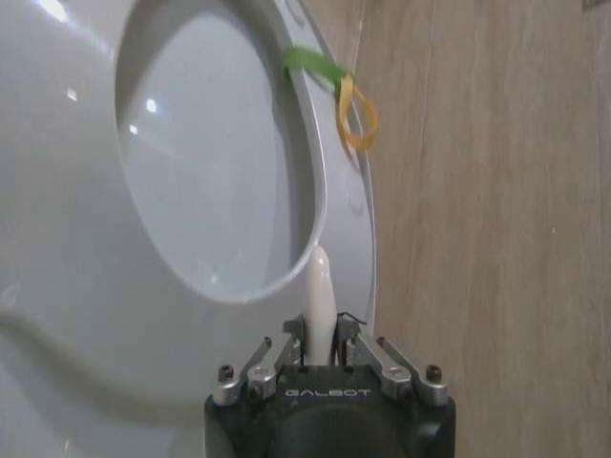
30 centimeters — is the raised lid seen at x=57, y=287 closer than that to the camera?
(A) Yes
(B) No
(A) Yes
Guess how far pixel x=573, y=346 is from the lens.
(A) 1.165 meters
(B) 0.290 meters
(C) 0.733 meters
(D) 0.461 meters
(D) 0.461 meters
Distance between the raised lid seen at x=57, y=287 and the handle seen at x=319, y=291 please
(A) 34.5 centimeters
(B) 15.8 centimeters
(B) 15.8 centimeters
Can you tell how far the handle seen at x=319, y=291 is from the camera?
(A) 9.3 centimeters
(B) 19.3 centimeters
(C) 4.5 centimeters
(B) 19.3 centimeters
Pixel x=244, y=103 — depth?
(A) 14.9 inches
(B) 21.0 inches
(A) 14.9 inches
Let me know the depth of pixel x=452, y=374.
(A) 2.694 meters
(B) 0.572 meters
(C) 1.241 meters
(B) 0.572 meters
